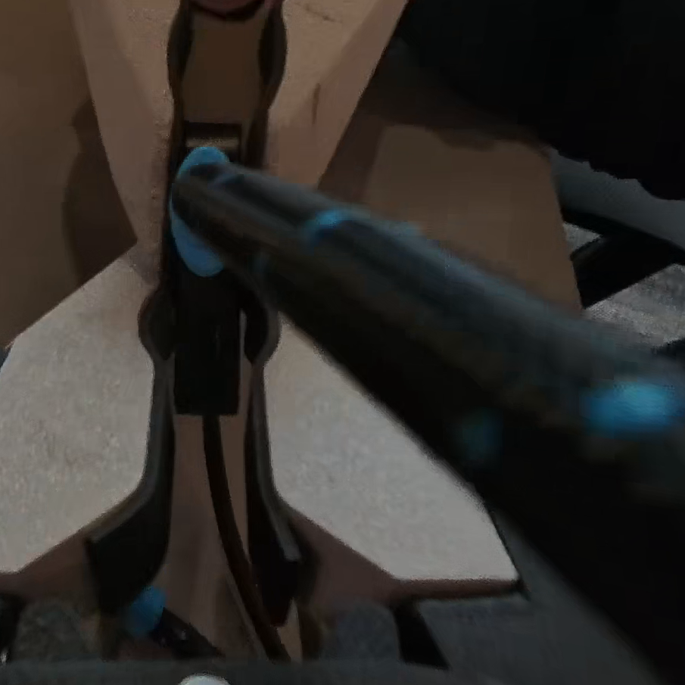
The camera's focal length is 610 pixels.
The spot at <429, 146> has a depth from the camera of 0.275 metres.
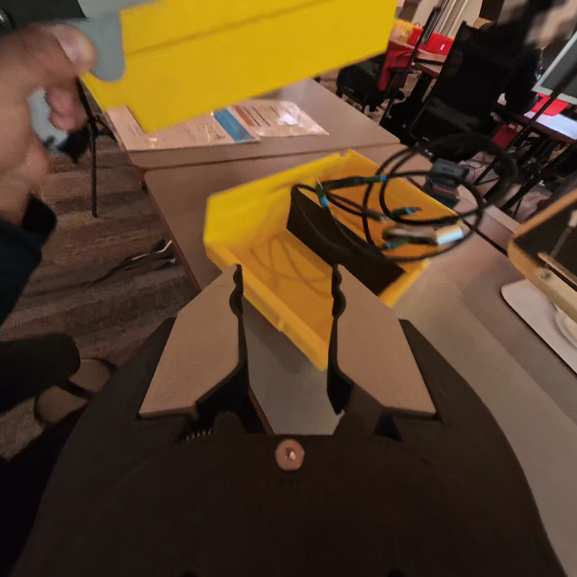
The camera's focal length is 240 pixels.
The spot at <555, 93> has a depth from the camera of 1.289 metres.
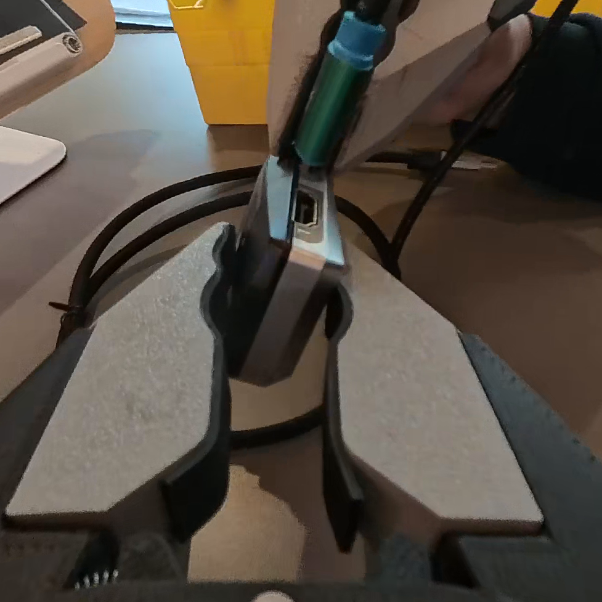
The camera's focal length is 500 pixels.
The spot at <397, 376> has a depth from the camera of 0.086 metres.
